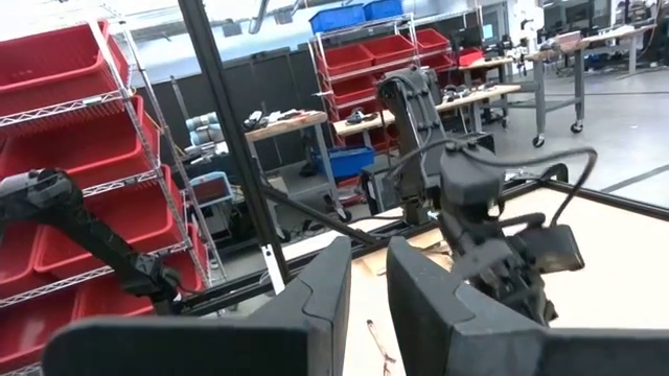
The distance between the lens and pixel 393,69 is 366cm.
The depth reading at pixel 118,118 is 142cm.
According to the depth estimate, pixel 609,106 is 422cm from the camera.
